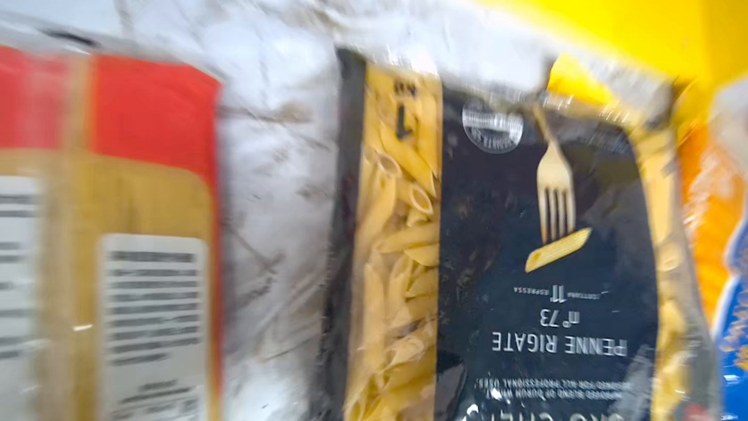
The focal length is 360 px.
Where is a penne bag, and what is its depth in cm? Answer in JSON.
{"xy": [515, 338], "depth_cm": 15.5}
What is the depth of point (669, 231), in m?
0.197
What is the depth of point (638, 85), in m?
0.319
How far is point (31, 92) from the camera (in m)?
0.136
